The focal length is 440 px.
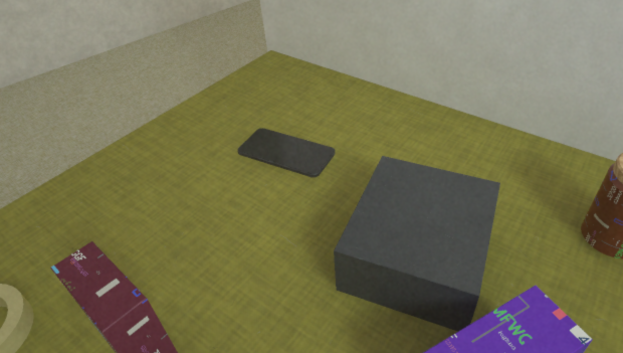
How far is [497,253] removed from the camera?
0.545 metres

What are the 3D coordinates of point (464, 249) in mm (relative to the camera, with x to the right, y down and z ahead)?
(163, 78, 461)

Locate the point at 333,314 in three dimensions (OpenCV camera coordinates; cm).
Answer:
(2.5, 15.6, 50.4)

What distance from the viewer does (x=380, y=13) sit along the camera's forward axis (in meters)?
0.764

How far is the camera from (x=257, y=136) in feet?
2.458

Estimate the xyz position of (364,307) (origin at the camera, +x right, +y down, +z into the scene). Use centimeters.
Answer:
(6.1, 15.0, 50.7)

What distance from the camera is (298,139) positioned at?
0.735 m

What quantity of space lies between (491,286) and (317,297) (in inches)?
8.16

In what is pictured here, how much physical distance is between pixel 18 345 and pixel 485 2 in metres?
0.744

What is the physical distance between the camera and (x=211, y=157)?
72.9 centimetres

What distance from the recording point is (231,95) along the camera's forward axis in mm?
869

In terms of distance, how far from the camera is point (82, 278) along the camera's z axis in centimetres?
36.4

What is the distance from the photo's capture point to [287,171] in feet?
2.263

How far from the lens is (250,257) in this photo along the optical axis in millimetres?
572
